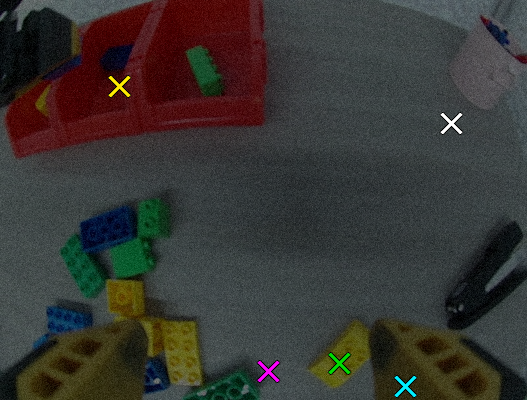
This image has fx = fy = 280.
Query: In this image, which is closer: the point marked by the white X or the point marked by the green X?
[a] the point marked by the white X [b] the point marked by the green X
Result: b
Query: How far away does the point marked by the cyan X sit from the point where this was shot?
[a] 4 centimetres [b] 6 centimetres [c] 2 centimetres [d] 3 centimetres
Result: b
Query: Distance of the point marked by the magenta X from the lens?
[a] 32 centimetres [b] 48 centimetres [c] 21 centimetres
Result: c
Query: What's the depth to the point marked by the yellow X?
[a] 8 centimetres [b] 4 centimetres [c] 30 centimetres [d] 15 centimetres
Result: c
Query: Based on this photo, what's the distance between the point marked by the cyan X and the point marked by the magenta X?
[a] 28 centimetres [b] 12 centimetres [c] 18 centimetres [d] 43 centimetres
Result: c
